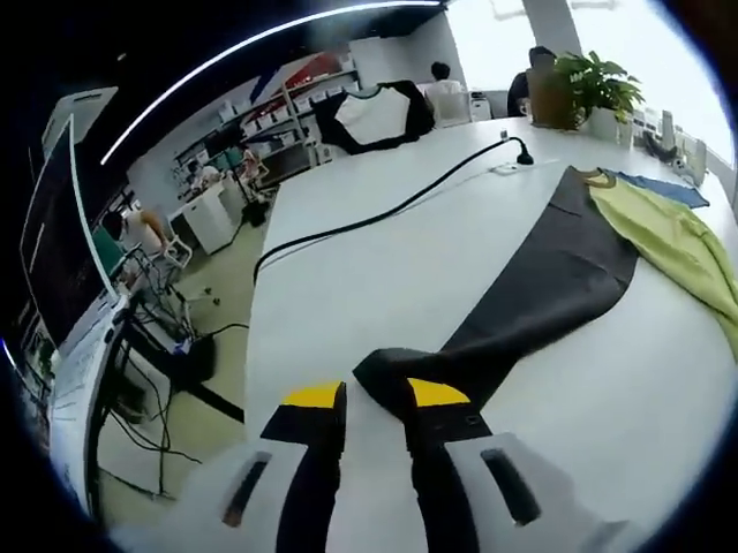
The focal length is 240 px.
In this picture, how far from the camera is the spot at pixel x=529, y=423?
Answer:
~11 cm.
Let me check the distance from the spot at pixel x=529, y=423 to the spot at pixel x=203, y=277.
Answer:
~303 cm.
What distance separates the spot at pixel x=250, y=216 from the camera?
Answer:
~292 cm.
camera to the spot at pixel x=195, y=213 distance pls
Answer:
~236 cm.
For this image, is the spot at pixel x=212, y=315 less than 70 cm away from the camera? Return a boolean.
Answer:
False
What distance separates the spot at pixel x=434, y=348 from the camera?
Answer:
~17 cm.
